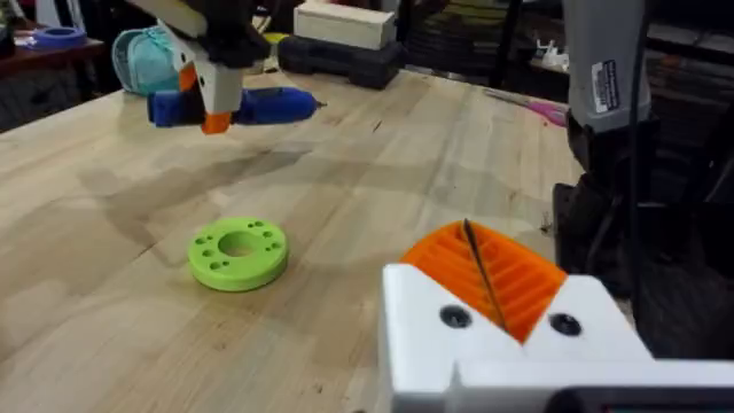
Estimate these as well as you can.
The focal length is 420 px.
Relative to the camera, is the blue screwdriver @ x=258, y=106 farther off than the spot at x=421, y=164? (Y/N)
N
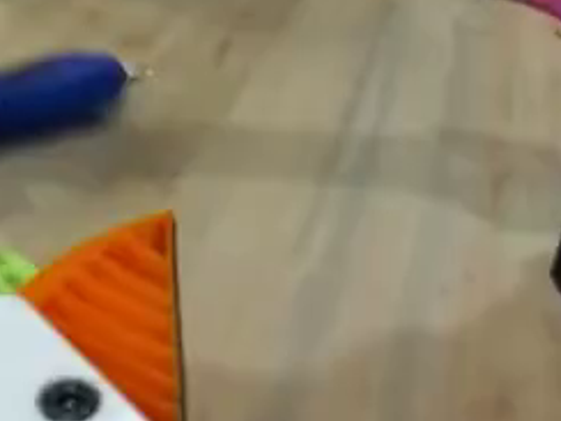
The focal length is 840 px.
Relative to the camera, is the spot at x=300, y=406 farther off than the spot at x=141, y=178? (Y/N)
N
